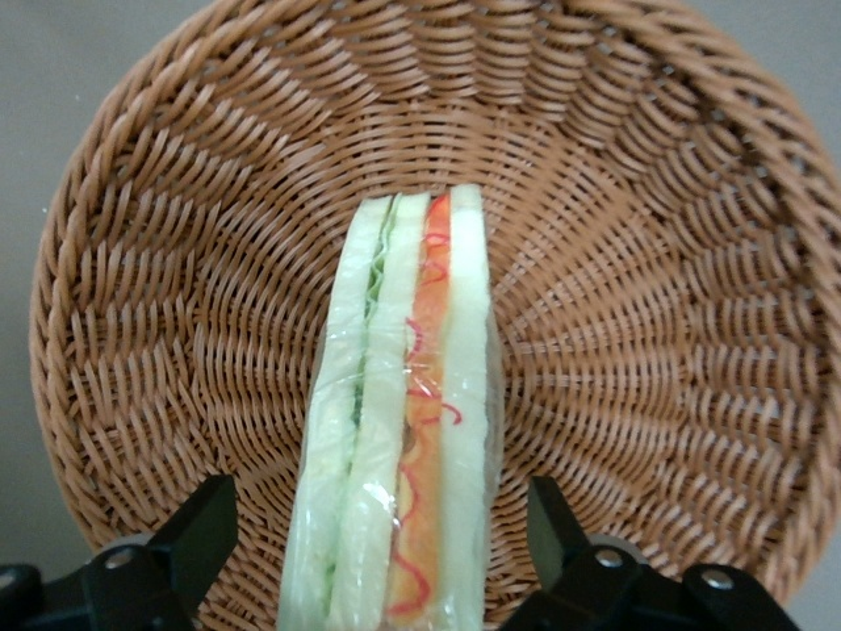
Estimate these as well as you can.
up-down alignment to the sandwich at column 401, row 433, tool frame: Up by 28 mm
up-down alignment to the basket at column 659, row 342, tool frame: Up by 37 mm
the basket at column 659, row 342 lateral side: Right
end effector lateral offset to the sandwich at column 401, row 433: Right by 6 mm
